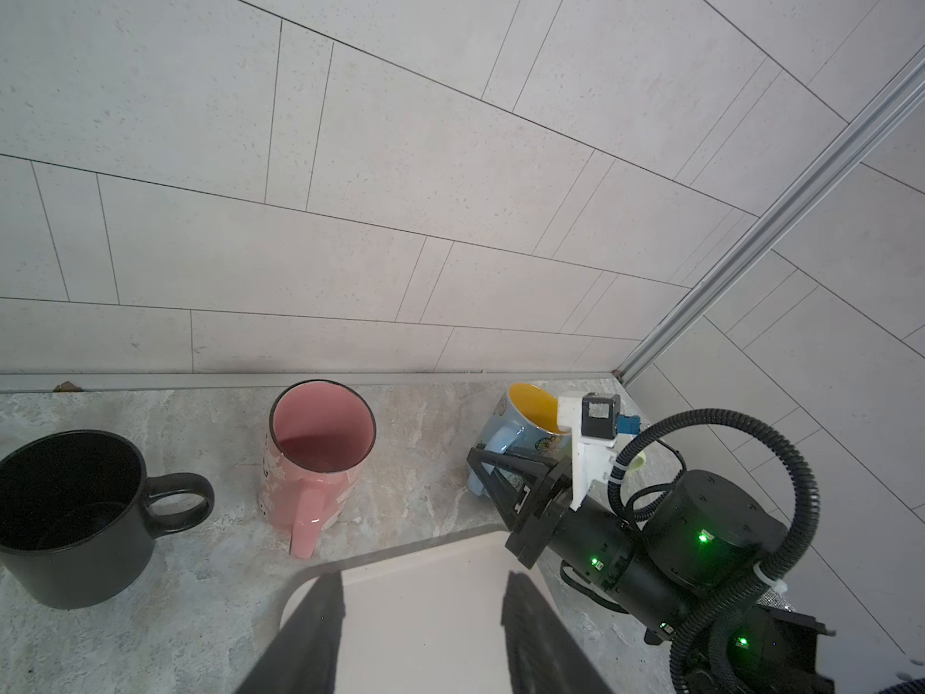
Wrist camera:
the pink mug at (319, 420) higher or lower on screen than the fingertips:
higher
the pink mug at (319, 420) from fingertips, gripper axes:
left 9.7cm / down 11.7cm / forward 23.5cm
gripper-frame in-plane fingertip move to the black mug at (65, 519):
left 27.4cm / down 14.4cm
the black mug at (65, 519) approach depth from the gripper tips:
15.2cm
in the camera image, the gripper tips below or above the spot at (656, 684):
above
